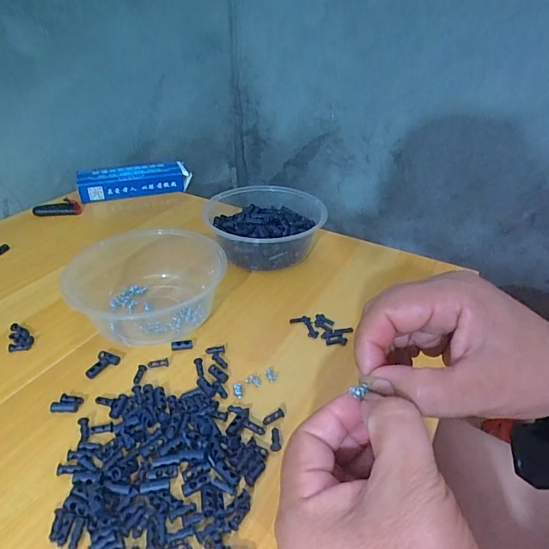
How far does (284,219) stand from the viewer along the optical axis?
47.4 cm

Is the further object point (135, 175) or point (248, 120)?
point (248, 120)

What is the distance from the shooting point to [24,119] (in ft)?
1.77

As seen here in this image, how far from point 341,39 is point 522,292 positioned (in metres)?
0.64

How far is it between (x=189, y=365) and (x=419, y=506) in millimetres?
235

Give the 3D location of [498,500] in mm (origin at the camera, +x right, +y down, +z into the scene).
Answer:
(175, 177, 319)

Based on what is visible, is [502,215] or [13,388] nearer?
[13,388]

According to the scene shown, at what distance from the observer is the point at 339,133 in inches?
34.44

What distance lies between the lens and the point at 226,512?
245 mm

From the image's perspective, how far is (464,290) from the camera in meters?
0.20

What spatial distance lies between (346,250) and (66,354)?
0.33m

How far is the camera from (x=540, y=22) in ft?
2.17

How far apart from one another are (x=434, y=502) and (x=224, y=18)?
69.0 cm

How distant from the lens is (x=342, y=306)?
16.54 inches

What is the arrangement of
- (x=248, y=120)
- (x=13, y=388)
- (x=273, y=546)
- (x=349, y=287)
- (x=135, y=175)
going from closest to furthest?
(x=273, y=546), (x=13, y=388), (x=349, y=287), (x=135, y=175), (x=248, y=120)

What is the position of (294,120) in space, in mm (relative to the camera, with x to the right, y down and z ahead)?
(45, -338, 895)

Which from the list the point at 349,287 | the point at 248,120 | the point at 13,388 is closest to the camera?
the point at 13,388

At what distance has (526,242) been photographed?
79.7cm

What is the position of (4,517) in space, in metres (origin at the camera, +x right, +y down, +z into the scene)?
(-0.163, 0.146, 0.246)

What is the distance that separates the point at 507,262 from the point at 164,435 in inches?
30.91

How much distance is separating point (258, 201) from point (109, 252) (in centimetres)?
19.7

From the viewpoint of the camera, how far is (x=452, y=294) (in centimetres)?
19.8

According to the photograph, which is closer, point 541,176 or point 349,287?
point 349,287
